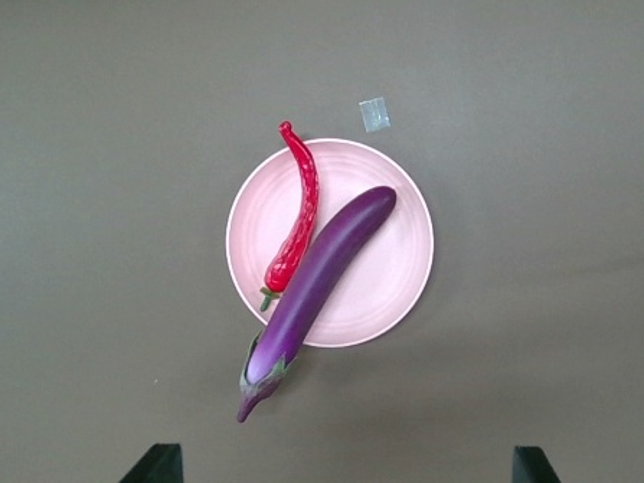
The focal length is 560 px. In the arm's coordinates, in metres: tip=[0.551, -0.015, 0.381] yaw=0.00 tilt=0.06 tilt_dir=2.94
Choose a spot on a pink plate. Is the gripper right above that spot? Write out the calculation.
Pink plate: pixel (378, 290)
Where the gripper would land: (398, 282)
Error right in the picture ≈ -0.020 m
Error up in the picture ≈ -0.008 m
Picture right, in the arm's axes = (cos(yaw), sin(yaw)) = (cos(0.00), sin(0.00)) = (1.000, 0.000)
Picture up, in the arm's axes = (-sin(yaw), cos(yaw)) = (0.000, 1.000)
Move = error right * picture right + error up * picture up = -0.020 * (1.000, 0.000) + (-0.008) * (0.000, 1.000) = (-0.020, -0.008) m
New position = tip + move = (0.551, -0.015) + (-0.020, -0.008) = (0.531, -0.023) m
Distance to move = sqrt((-0.020)^2 + (-0.008)^2) = 0.022 m
Lined up (within 0.02 m)? 0.022 >= 0.02, so no
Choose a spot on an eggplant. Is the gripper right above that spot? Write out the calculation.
Eggplant: pixel (356, 222)
Where the gripper would land: (398, 282)
Error right in the picture ≈ -0.036 m
Error up in the picture ≈ 0.058 m
Picture right, in the arm's axes = (cos(yaw), sin(yaw)) = (cos(0.00), sin(0.00)) = (1.000, 0.000)
Picture up, in the arm's axes = (-sin(yaw), cos(yaw)) = (0.000, 1.000)
Move = error right * picture right + error up * picture up = -0.036 * (1.000, 0.000) + 0.058 * (0.000, 1.000) = (-0.036, 0.058) m
New position = tip + move = (0.551, -0.015) + (-0.036, 0.058) = (0.515, 0.043) m
Distance to move = sqrt((-0.036)^2 + 0.058^2) = 0.068 m
Lined up (within 0.02 m)? 0.068 >= 0.02, so no
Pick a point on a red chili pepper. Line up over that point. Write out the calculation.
Red chili pepper: pixel (283, 268)
Where the gripper would land: (398, 282)
Error right in the picture ≈ -0.109 m
Error up in the picture ≈ 0.015 m
Picture right, in the arm's axes = (cos(yaw), sin(yaw)) = (cos(0.00), sin(0.00)) = (1.000, 0.000)
Picture up, in the arm's axes = (-sin(yaw), cos(yaw)) = (0.000, 1.000)
Move = error right * picture right + error up * picture up = -0.109 * (1.000, 0.000) + 0.015 * (0.000, 1.000) = (-0.109, 0.015) m
New position = tip + move = (0.551, -0.015) + (-0.109, 0.015) = (0.442, 0.000) m
Distance to move = sqrt((-0.109)^2 + 0.015^2) = 0.110 m
Lined up before the move (within 0.02 m)? 0.110 >= 0.02, so no
